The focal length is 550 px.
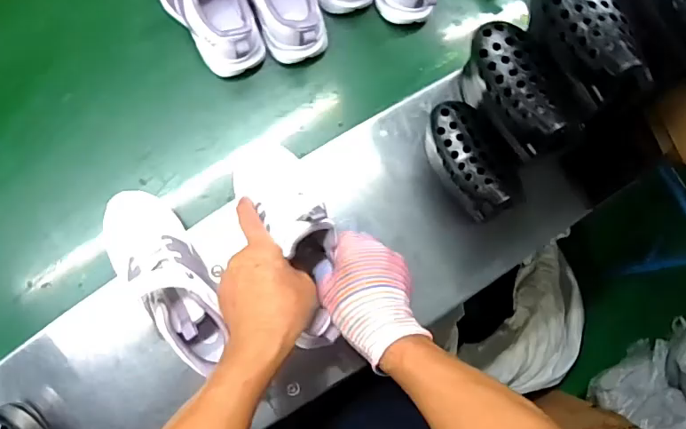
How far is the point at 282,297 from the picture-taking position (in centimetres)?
45.0

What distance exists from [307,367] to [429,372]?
238 millimetres

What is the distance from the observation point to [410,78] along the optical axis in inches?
27.27

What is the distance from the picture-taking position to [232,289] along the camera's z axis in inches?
18.39

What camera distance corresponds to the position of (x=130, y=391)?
55.5 cm

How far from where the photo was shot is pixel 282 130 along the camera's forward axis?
645 mm

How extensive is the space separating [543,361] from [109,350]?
1019 millimetres

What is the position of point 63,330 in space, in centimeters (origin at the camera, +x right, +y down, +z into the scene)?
(-32.1, 12.5, 55.7)

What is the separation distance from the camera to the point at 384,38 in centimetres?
69.3

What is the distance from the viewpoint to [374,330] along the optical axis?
477 mm

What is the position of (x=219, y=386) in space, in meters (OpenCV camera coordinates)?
(-0.091, 0.127, 0.382)

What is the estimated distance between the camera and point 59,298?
566 mm

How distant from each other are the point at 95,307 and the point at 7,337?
13.5 centimetres

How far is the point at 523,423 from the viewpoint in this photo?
0.36 metres

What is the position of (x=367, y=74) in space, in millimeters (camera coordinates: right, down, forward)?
(34, -181, 686)
